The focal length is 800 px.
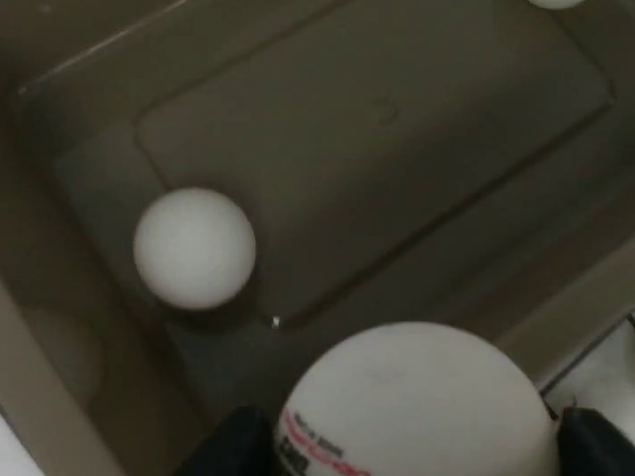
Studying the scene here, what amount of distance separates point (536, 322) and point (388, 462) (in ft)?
0.370

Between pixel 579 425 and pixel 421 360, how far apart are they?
0.023m

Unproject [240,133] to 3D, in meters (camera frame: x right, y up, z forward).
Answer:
(-0.029, 0.040, 0.316)

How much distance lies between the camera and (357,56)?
0.329 m

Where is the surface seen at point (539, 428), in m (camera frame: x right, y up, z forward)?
(0.030, -0.026, 0.106)

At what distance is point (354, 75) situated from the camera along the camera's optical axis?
32.6cm

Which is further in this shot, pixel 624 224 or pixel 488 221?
pixel 488 221

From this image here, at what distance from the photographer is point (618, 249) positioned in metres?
0.210

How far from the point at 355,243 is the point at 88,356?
0.113 metres

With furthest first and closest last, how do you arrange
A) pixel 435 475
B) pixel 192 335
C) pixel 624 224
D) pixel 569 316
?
1. pixel 192 335
2. pixel 624 224
3. pixel 569 316
4. pixel 435 475

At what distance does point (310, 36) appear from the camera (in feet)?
1.088

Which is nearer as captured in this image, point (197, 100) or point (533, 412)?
point (533, 412)

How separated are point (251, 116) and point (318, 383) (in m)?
0.215

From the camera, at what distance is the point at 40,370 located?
197 millimetres

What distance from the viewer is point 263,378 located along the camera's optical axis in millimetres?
284

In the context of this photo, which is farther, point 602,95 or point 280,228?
point 602,95

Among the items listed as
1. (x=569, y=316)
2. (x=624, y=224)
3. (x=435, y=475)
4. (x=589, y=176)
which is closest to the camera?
(x=435, y=475)

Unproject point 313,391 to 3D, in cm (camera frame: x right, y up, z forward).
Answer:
(-0.1, -2.2, 11.7)

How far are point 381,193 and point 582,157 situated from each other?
0.083 meters

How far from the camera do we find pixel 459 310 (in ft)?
0.960

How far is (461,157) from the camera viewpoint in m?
0.314

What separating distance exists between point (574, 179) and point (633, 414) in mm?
94

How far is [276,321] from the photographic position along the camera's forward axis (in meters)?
0.291
